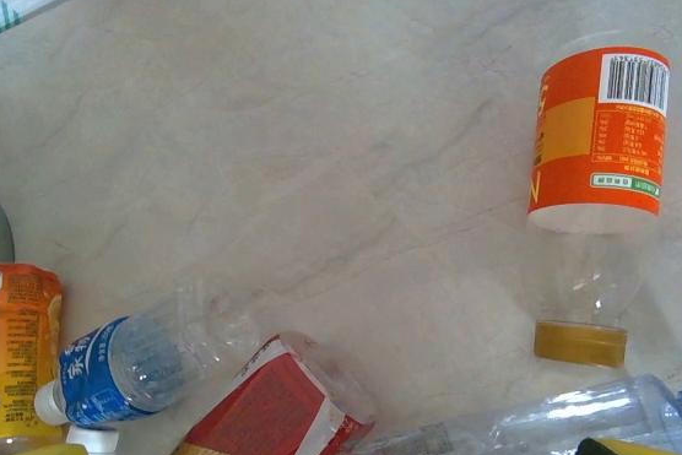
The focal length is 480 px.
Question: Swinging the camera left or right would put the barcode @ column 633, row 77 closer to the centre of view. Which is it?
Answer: Right

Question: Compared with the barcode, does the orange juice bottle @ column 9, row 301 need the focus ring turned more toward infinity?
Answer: Yes

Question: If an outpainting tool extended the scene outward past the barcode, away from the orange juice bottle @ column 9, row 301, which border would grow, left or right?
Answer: Right

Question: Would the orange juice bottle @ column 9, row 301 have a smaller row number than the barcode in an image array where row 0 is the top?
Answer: No

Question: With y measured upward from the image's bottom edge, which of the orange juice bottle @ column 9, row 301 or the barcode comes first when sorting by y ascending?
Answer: The orange juice bottle

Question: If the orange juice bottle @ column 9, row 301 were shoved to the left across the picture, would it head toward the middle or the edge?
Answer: The edge

